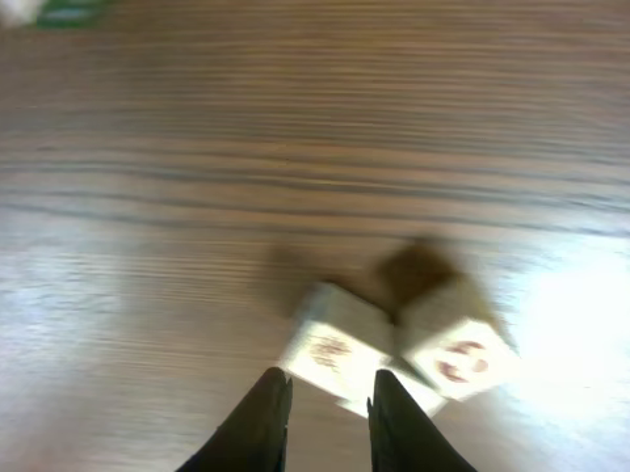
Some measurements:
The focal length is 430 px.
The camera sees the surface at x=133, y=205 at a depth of 7.0 in.
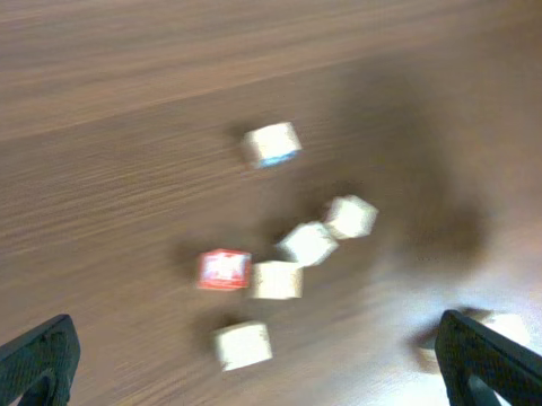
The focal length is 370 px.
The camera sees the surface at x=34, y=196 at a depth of 12.3 in.
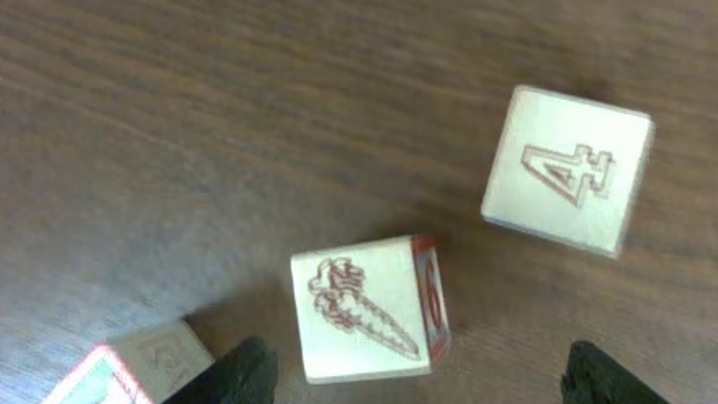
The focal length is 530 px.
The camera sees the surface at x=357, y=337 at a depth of 5.0 in.
